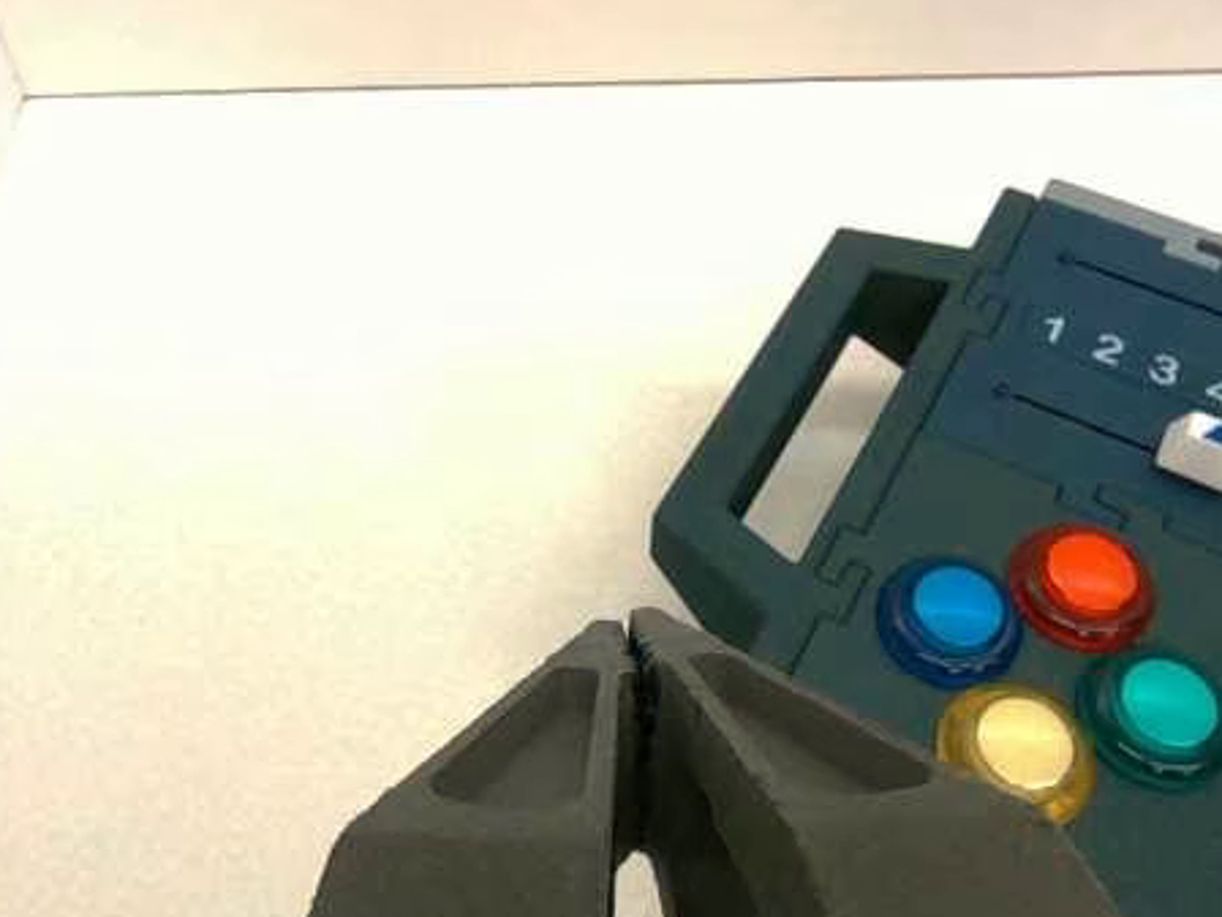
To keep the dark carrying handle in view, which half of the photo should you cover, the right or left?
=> left
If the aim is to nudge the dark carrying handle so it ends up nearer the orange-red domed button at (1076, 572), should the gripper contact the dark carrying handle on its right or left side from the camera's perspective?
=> left
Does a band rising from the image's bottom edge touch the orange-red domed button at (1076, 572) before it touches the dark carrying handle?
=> yes
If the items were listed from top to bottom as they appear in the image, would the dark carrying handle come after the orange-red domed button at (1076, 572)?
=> no
